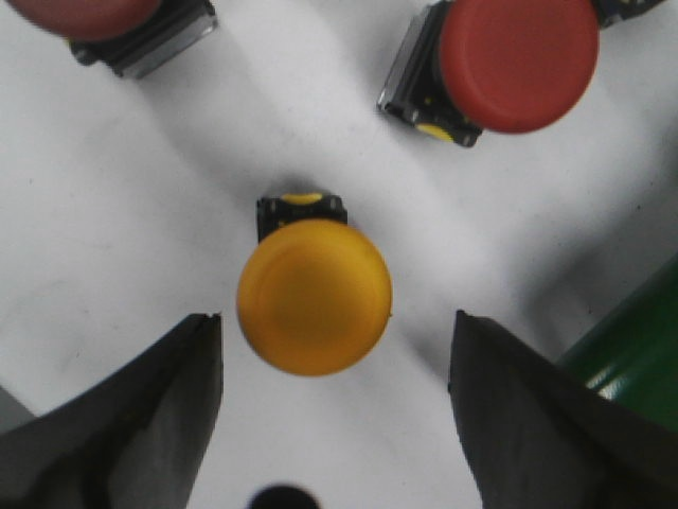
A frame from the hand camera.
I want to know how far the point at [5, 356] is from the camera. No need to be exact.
Approximately 19 cm.
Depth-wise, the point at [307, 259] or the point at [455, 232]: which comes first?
The point at [307, 259] is closer to the camera.
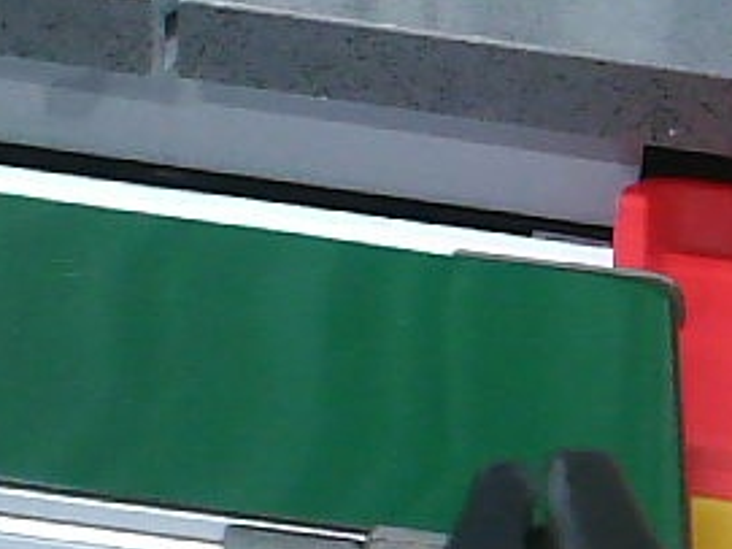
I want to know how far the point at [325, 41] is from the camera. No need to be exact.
Approximately 60 cm.
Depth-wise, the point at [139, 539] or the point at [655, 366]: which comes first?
The point at [139, 539] is closer to the camera.
